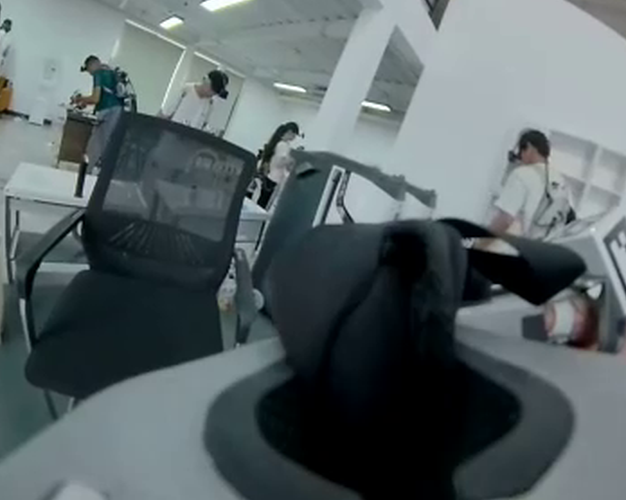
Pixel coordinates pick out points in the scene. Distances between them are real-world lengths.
point-to-point distance the spot at pixel (346, 198)–the spot at pixel (535, 9): 9.3 ft
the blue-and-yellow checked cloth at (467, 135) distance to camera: not found
